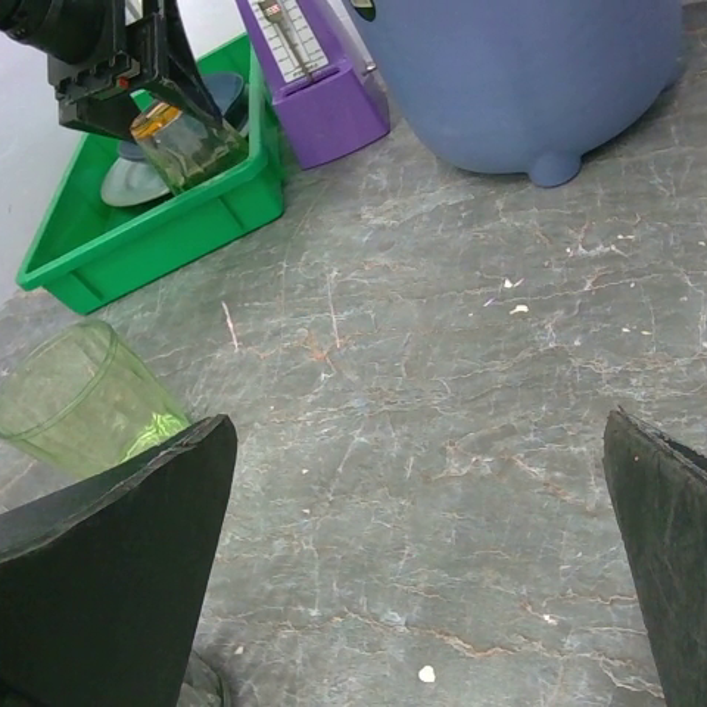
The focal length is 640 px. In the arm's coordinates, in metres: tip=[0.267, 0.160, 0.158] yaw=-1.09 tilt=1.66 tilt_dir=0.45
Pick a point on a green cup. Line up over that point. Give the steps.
Green cup: at (84, 411)
Going straight down, the gripper lands at: (561, 646)
Error right in the picture ~ -0.217 m
Error up in the picture ~ 0.121 m
Picture right, in the arm's axes = (cos(yaw), sin(yaw)) = (cos(-1.09), sin(-1.09)) = (0.462, -0.887)
Picture up, in the arm's axes = (-sin(yaw), cos(yaw)) = (0.887, 0.462)
Move = error right * picture right + error up * picture up = -0.217 * (0.462, -0.887) + 0.121 * (0.887, 0.462) = (0.007, 0.248) m
Target = tip + move = (0.267, 0.160) + (0.007, 0.248) = (0.274, 0.408) m
Distance to move = sqrt(0.007**2 + 0.248**2) = 0.248 m
Lined up to begin with (within 0.02 m)? 0.248 >= 0.02, so no
